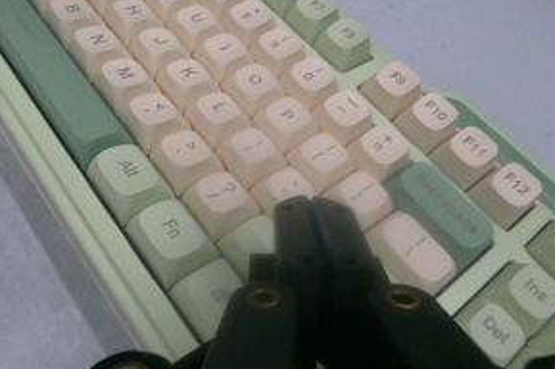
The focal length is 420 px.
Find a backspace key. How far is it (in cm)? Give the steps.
Position in the image: (442, 214)
Endpoints: (403, 171), (482, 255)
Span in the image = √((482 − 403)² + (255 − 171)²) = 115 px
True span ≈ 3.6 cm
Distance from the camera = focal length × true span / span in the image = 420 × 3.6 / 115 = 13.1 cm
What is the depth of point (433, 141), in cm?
14.9
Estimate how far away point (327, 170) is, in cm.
13.6
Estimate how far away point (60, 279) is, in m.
0.13
